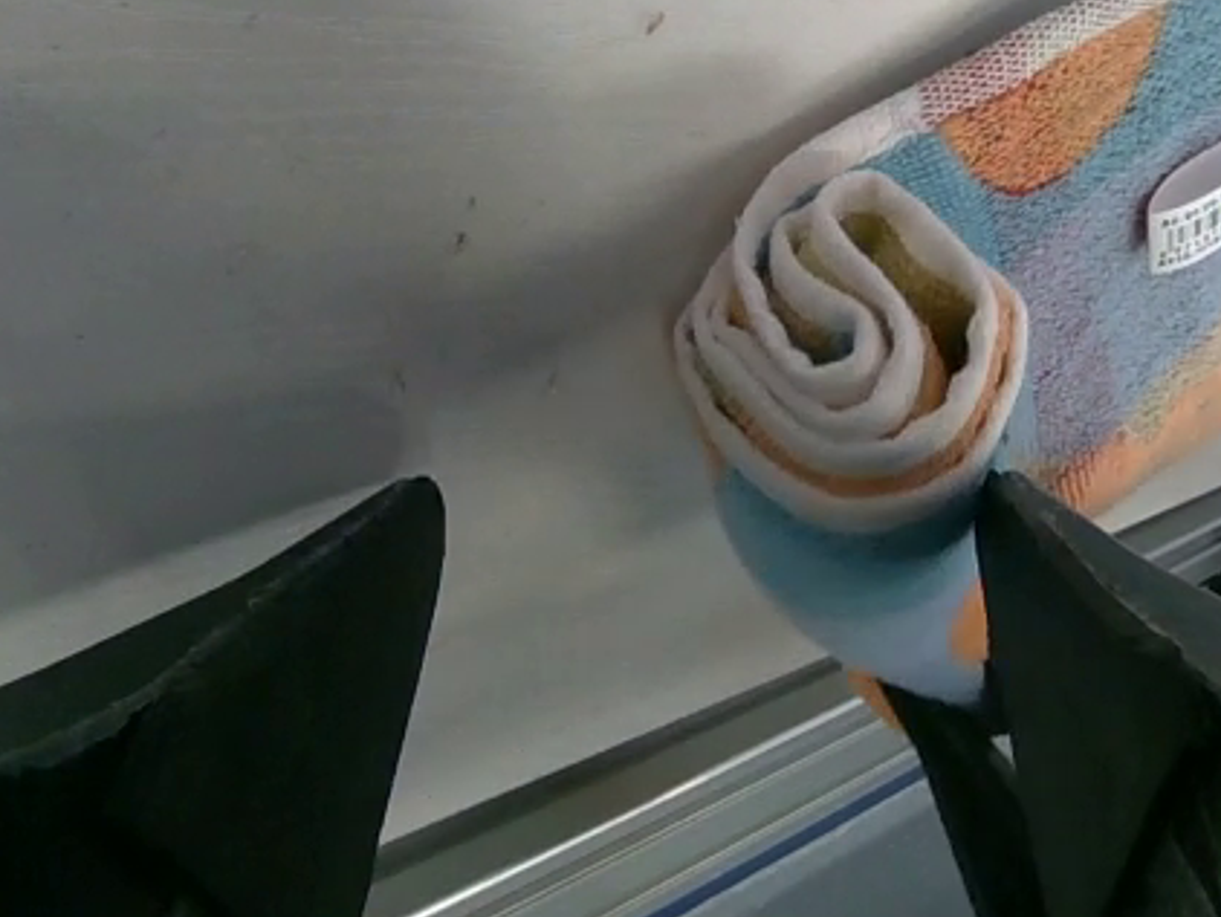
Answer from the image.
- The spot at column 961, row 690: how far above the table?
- about 5.0 centimeters
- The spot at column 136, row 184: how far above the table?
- about 0.0 centimeters
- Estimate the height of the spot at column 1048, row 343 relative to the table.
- about 2.3 centimeters
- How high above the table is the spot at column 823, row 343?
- about 2.9 centimeters
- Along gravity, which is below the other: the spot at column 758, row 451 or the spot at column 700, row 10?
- the spot at column 700, row 10
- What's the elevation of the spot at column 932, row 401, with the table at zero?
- about 4.3 centimeters
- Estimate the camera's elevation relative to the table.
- about 11.0 centimeters
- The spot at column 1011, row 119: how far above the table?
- about 1.5 centimeters
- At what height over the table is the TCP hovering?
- about 2.9 centimeters
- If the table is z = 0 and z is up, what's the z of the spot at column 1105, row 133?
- about 1.8 centimeters
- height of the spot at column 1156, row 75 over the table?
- about 1.8 centimeters
